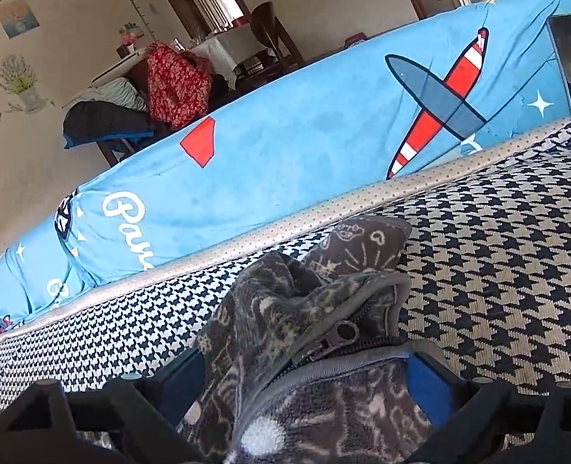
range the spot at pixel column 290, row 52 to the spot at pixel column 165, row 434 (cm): 277.6
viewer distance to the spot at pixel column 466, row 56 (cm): 36.9
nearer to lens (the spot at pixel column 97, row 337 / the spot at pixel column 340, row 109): spot at pixel column 340, row 109
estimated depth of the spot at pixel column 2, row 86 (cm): 181.9
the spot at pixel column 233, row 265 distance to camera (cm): 49.8
